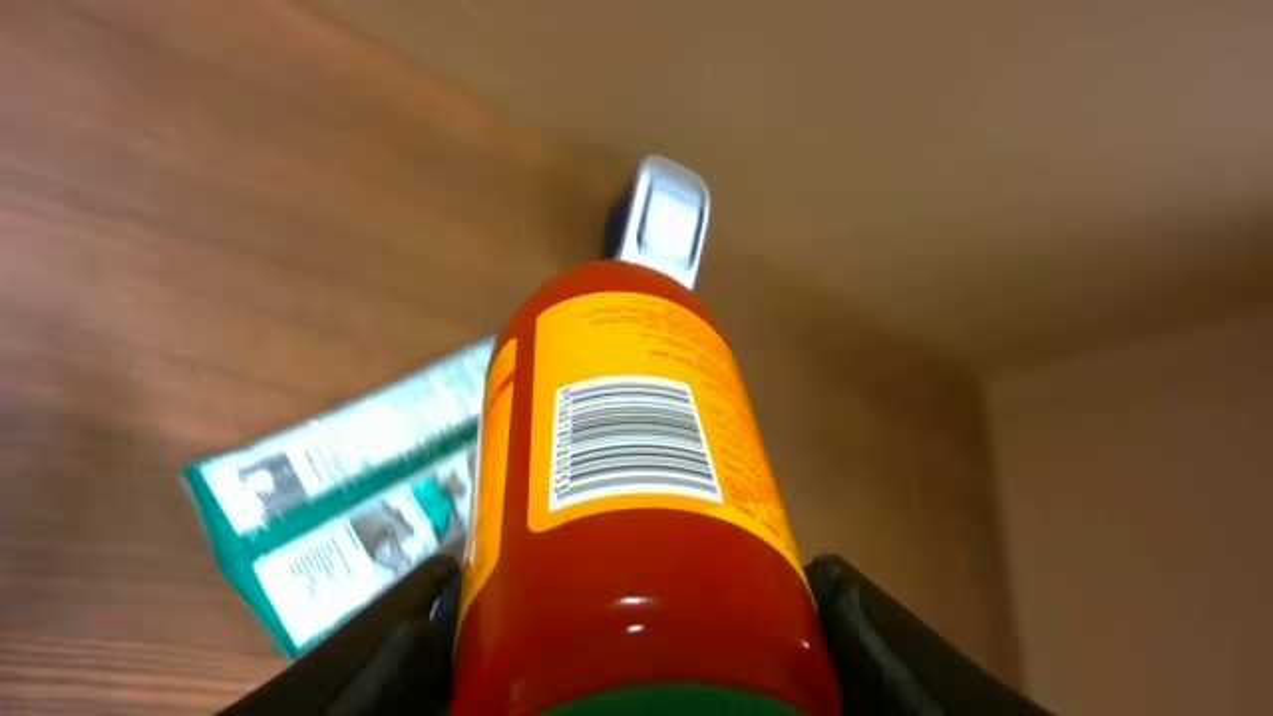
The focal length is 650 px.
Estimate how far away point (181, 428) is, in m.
0.42
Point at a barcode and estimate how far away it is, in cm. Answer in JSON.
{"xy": [629, 440], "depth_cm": 8.4}
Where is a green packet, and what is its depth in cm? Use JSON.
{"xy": [333, 504], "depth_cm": 43.9}
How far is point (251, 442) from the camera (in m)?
0.44
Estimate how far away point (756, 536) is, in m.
0.08
